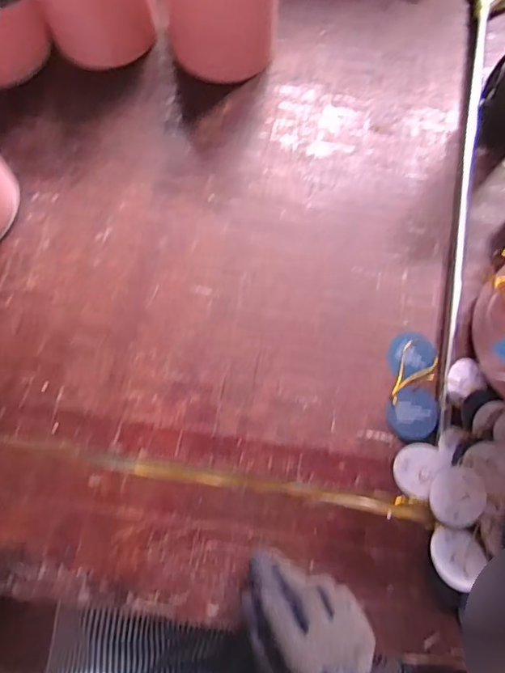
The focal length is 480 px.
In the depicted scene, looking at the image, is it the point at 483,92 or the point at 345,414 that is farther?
the point at 483,92

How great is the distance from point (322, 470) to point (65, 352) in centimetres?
29.3

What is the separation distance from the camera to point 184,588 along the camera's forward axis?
0.45 meters

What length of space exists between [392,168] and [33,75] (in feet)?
1.55

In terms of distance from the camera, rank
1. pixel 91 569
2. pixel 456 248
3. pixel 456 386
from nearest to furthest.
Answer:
1. pixel 91 569
2. pixel 456 386
3. pixel 456 248

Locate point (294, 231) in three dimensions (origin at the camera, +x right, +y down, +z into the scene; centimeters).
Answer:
(4.9, -12.0, 55.6)

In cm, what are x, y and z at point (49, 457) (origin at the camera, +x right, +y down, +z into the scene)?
(-19.9, 11.9, 47.6)

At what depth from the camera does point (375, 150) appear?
0.60 meters

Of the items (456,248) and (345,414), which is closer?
(345,414)

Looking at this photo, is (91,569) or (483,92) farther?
(483,92)

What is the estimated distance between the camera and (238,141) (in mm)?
597

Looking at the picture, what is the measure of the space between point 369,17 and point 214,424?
594 mm

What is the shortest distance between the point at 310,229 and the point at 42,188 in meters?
0.32

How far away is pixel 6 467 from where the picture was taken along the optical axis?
47.2 cm

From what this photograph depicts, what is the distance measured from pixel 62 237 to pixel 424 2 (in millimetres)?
589

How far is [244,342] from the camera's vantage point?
20.31 inches

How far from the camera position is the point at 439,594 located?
1.451ft

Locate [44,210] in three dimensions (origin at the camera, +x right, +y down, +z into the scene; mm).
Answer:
(-241, -146, 560)

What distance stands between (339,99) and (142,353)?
0.41m

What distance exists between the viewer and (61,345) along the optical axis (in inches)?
20.13

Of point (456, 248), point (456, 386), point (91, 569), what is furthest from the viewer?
point (456, 248)

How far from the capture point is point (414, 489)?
0.47m

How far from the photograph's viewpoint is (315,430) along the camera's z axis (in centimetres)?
49.0
